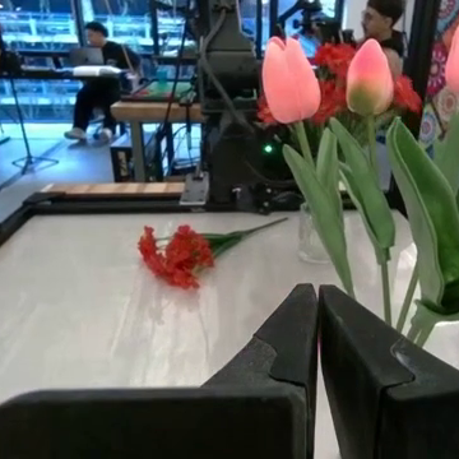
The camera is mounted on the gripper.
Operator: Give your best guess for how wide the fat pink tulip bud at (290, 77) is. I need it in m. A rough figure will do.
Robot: 0.03 metres
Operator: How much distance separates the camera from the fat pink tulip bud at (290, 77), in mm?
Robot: 227 millimetres
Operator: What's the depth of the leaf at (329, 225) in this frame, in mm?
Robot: 255 millimetres
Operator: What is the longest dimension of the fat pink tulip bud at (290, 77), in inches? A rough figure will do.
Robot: 2 inches
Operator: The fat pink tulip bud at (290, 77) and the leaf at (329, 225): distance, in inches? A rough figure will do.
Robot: 4 inches
